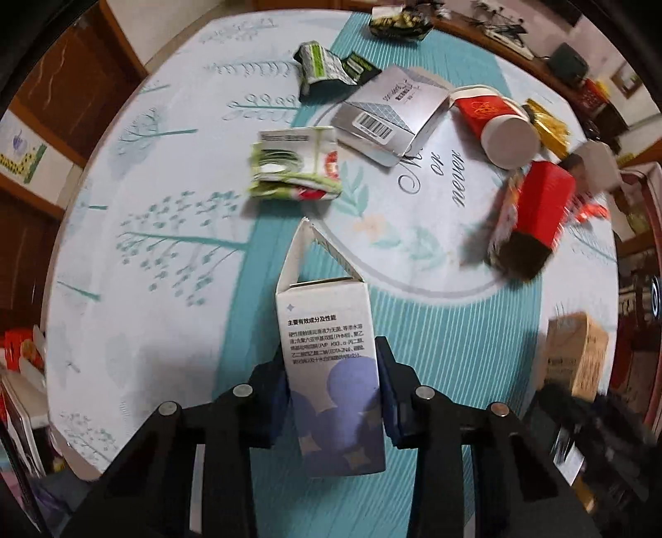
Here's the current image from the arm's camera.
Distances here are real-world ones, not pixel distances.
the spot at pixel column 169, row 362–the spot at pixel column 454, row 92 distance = 31.0 centimetres
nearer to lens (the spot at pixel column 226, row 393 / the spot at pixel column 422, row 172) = the spot at pixel column 226, row 393
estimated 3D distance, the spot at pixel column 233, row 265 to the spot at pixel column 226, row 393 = 9.5 centimetres
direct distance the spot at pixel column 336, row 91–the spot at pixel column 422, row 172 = 10.6 centimetres
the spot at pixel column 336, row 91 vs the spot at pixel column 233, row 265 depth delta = 2.6 centimetres
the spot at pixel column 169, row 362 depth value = 14.0 centimetres
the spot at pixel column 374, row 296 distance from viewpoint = 14.9 centimetres
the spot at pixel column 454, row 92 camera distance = 15.9 centimetres
